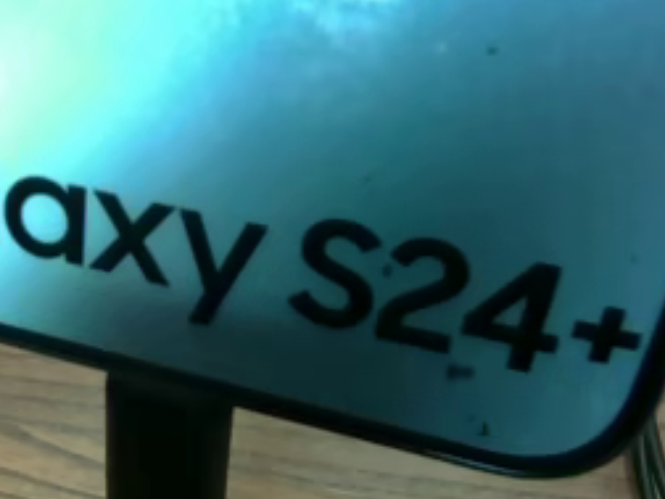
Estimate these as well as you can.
Along the camera's viewing axis, point (389, 468) is 0.28 meters out.
The camera is separated from point (69, 241) by 0.07 meters.
Point (420, 207) lies at roughly 0.06 meters from the camera.
Looking through the camera, point (299, 223) is about 0.06 meters away.
The range from the camera to point (199, 96) is 0.06 meters.
From where the picture was taken, point (391, 291) is about 0.06 meters away.
Point (80, 275) appears at a camera distance of 0.07 meters.
